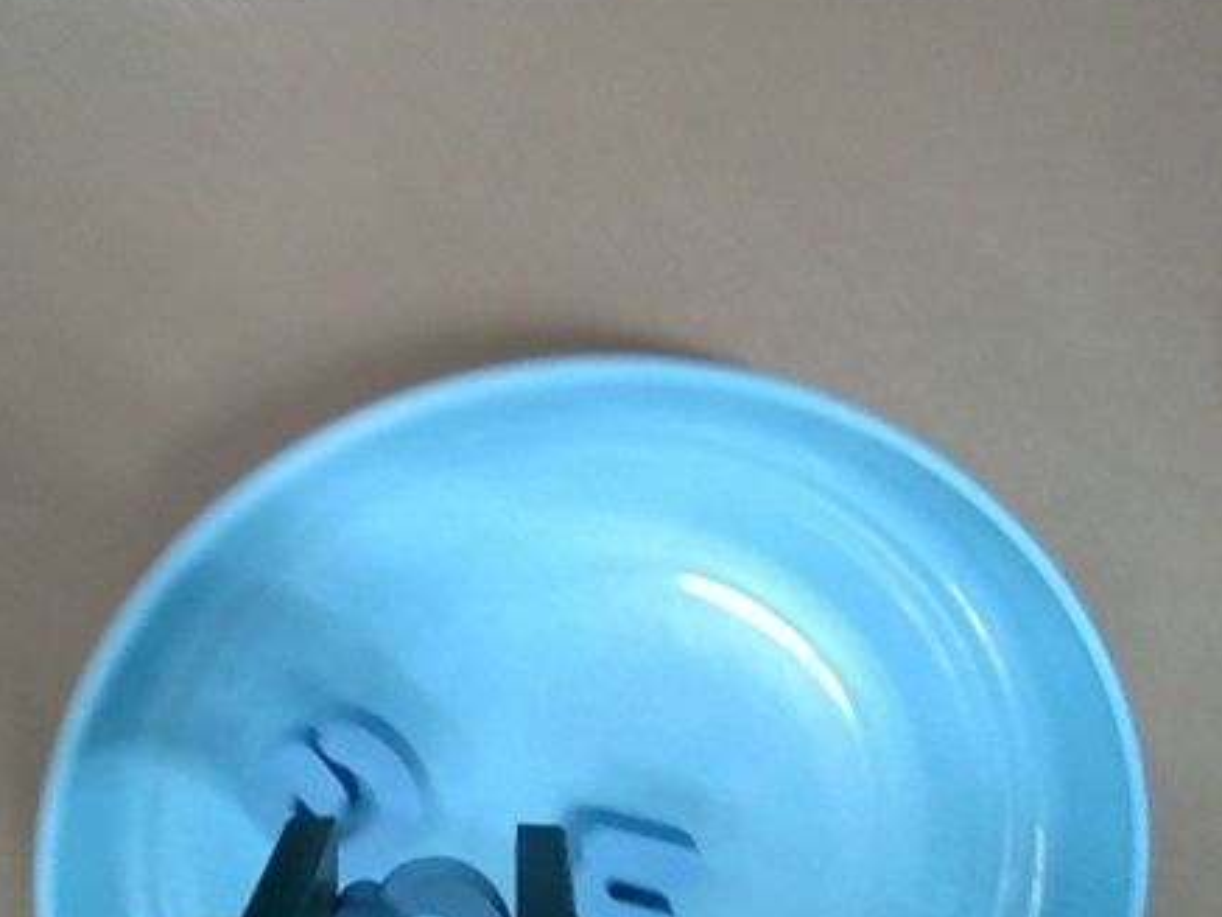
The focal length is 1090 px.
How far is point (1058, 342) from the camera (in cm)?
20.2
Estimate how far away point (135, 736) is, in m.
0.19
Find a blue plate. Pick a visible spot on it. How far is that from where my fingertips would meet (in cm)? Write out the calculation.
Where the fingertips would meet: at (424, 916), depth ≈ 16.4 cm
Blue plate: at (672, 608), depth ≈ 20.4 cm
Ahead = object depth - fingertip depth = 20.4 - 16.4 = 4.0 cm
Right of the fingertips ≈ 4.4 cm
Down from the fingertips ≈ -4.3 cm
Straight-line distance = √(ahead² + right² + down²) = √(4.0² + 4.4² + (-4.3)²) = 7.3 cm
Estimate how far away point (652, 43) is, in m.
0.19
